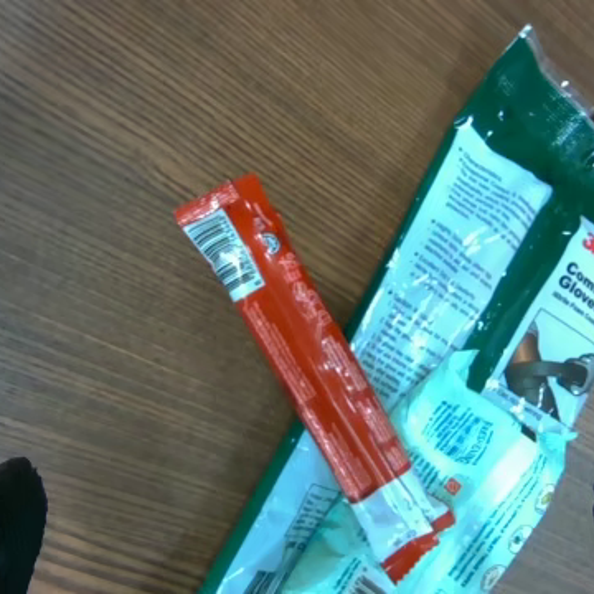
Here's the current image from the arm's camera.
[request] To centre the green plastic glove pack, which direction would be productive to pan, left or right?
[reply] right
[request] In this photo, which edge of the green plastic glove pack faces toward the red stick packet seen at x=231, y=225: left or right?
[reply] left
